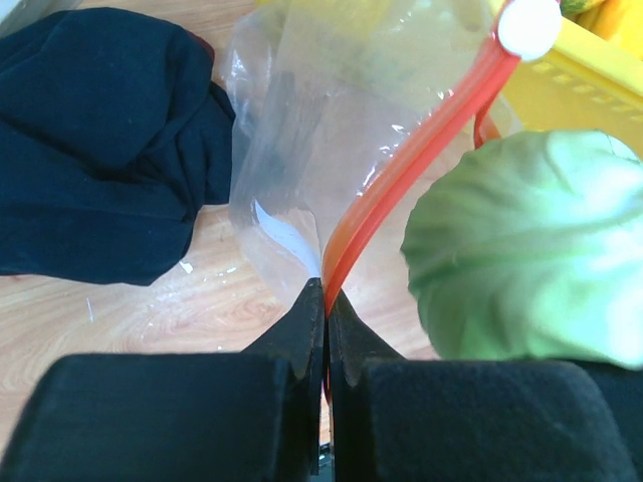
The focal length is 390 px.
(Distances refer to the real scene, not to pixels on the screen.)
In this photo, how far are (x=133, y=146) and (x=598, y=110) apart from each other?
11.86 inches

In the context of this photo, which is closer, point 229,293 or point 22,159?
point 22,159

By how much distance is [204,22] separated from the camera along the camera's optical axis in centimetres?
35.6

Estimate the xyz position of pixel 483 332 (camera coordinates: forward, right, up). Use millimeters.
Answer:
(112, 45, -25)

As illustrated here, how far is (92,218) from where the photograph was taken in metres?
0.27

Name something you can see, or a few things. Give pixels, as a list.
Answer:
- zip-top bag [332, 100]

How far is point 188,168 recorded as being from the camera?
32.5cm

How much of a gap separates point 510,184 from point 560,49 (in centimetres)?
10.6

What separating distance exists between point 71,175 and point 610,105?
0.32 m

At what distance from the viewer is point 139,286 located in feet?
1.20

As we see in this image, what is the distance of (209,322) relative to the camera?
0.38 metres

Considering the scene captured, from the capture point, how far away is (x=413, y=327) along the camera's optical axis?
43.4cm

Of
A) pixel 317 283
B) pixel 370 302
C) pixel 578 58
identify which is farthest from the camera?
pixel 370 302

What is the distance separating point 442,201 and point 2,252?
0.883 ft

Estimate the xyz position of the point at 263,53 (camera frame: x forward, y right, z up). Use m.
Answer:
(0.345, -0.057, 0.169)

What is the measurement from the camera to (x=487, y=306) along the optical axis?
0.11m

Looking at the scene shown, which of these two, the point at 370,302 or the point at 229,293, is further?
the point at 370,302

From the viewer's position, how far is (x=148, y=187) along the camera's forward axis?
0.28m
